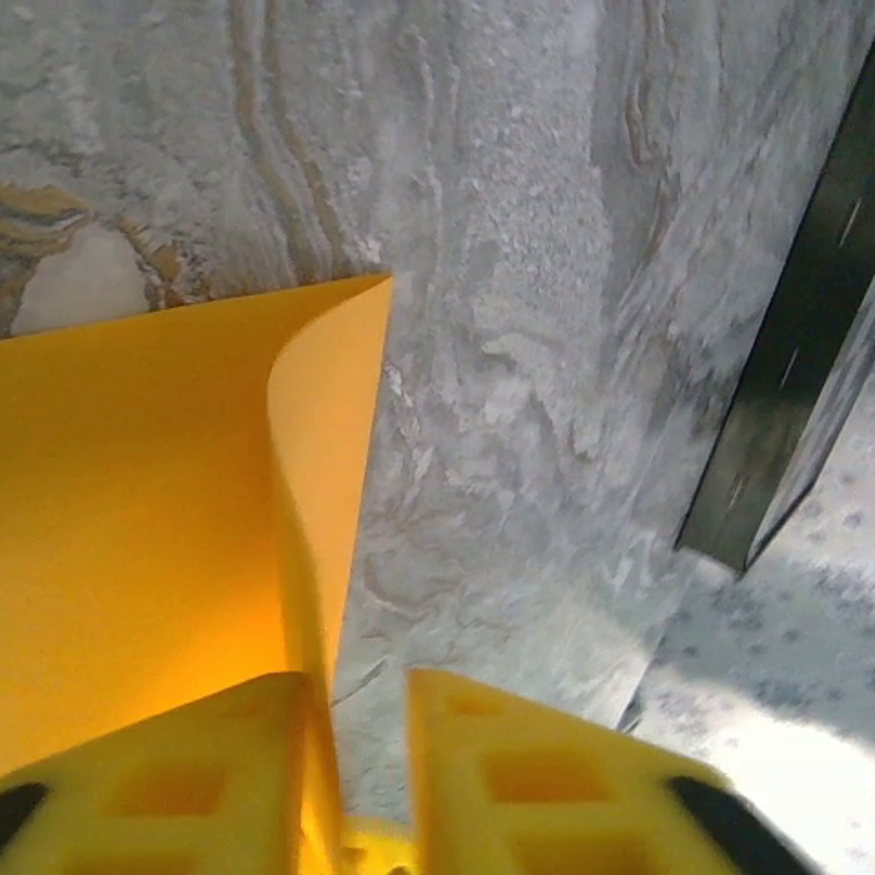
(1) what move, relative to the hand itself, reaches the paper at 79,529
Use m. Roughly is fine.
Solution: left: 0.04 m, up: 0.01 m and forward: 0.02 m
